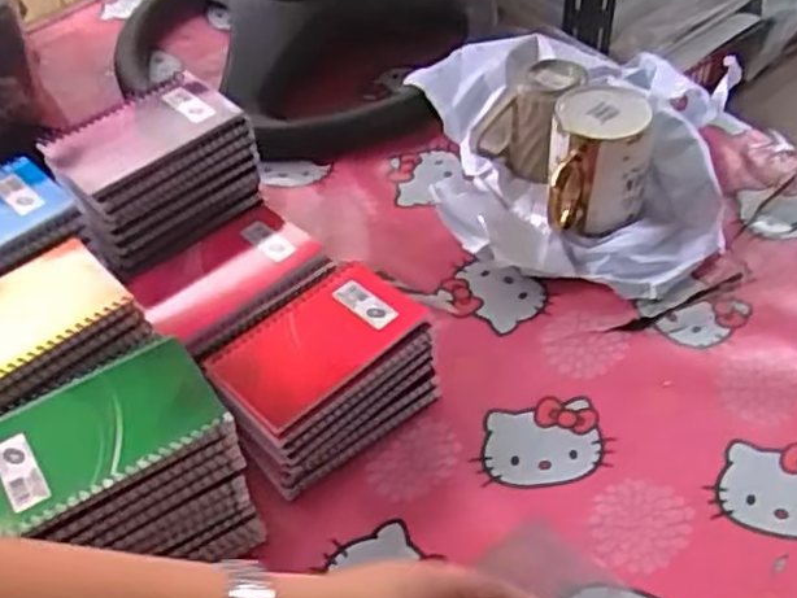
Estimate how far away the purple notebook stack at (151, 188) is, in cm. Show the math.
Endpoints: (82, 218), (250, 125)
True span: about 15.0 cm
Apparent span = sqrt((250 - 82)^2 + (218 - 125)^2) = 192 px
Focal length: about 860 px
Distance = focal length * true span / apparent span = 860 * 15.0 / 192 = 67.2 cm
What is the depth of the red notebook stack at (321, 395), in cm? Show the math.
Endpoints: (240, 436), (424, 307)
True span: about 15.7 cm
Apparent span = sqrt((424 - 240)^2 + (436 - 307)^2) = 225 px
Distance = focal length * true span / apparent span = 860 * 15.7 / 225 = 60.0 cm
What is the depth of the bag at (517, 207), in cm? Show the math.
Endpoints: (430, 193), (722, 193)
True span: about 25.5 cm
Apparent span = 722 - 430 = 292 px
Distance = focal length * true span / apparent span = 860 * 25.5 / 292 = 75.1 cm
